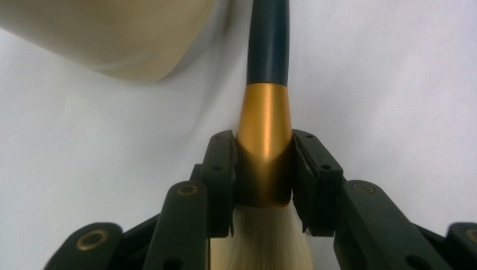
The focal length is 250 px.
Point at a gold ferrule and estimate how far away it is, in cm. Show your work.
Location: (263, 133)
Edge pixels: (262, 206), (265, 83)
Span in pixels = √((265 - 262)² + (206 - 83)²) = 123 px
Real span ≈ 3.9 cm
Distance = focal length · real span / span in pixels = 250 · 3.9 / 123 = 7.9 cm
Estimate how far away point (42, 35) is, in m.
0.050
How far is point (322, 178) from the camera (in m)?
0.068
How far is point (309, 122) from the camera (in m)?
0.121
